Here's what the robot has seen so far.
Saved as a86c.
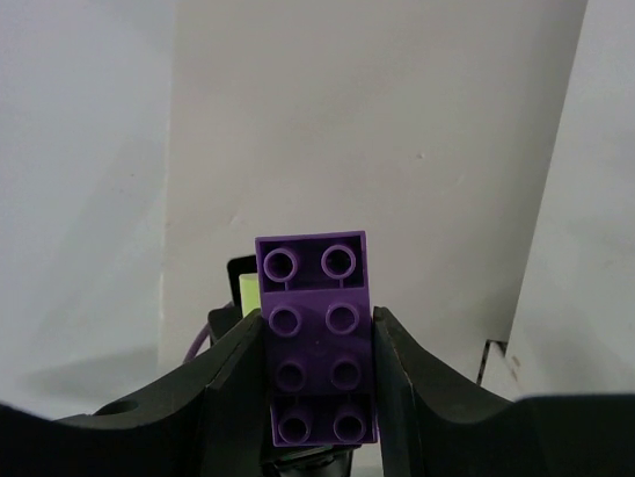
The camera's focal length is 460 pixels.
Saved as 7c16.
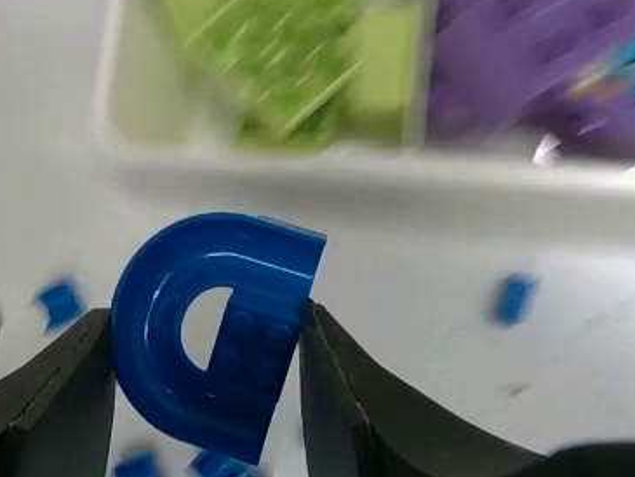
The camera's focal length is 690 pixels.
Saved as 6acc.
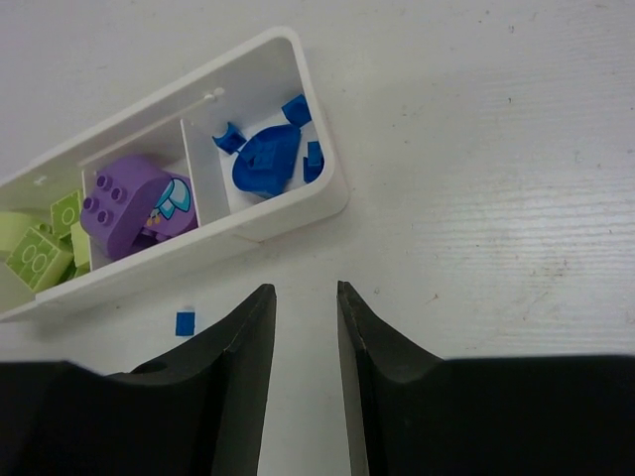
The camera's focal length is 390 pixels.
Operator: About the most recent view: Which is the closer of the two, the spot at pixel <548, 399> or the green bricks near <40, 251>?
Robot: the spot at pixel <548, 399>
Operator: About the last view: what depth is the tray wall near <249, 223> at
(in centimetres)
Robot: 19.8 cm
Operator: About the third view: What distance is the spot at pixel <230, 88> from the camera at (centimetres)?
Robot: 23.1 cm
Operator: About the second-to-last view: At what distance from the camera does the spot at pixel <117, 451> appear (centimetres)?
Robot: 26.1 cm
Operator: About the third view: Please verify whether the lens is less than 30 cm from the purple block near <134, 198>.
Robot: yes
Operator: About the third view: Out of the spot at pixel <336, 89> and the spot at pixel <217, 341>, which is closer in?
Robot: the spot at pixel <217, 341>
